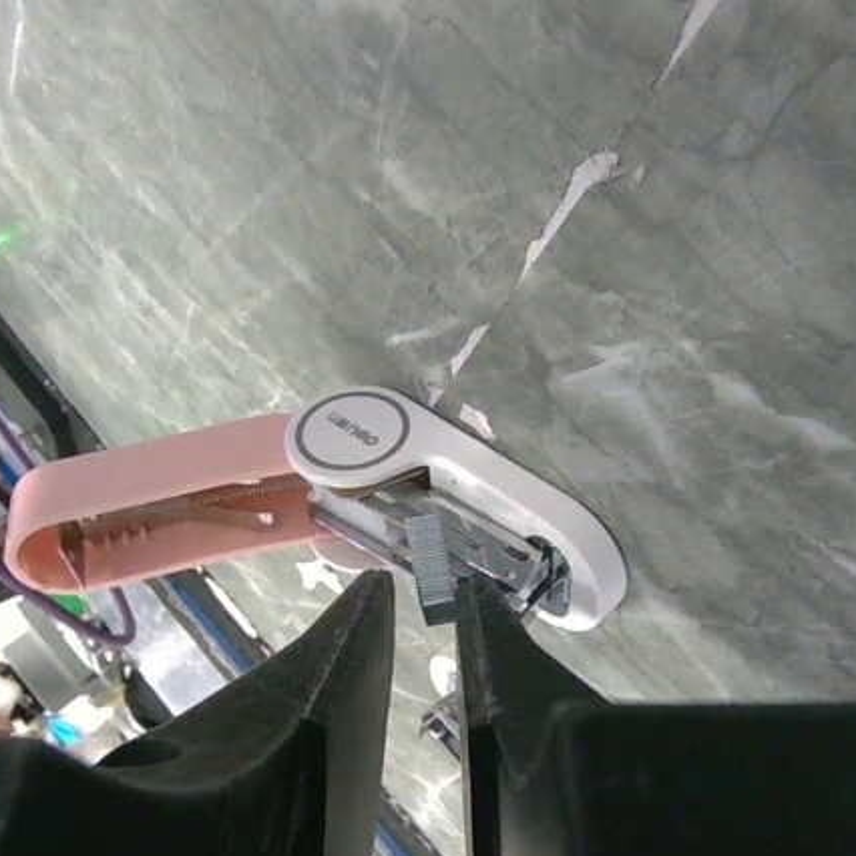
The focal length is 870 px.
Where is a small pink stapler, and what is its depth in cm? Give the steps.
Position in the image: (358, 473)
Edges: (28, 474), (601, 523)
Size in pixels = sqrt((601 - 28)**2 + (523 - 474)**2) = 575 px
Real size ~ 10.3 cm
Distance from the camera = focal length * real size / size in pixels = 870 * 10.3 / 575 = 15.6 cm
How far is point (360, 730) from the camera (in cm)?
10.0
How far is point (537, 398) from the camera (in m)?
0.139
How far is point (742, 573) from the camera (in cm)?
12.8
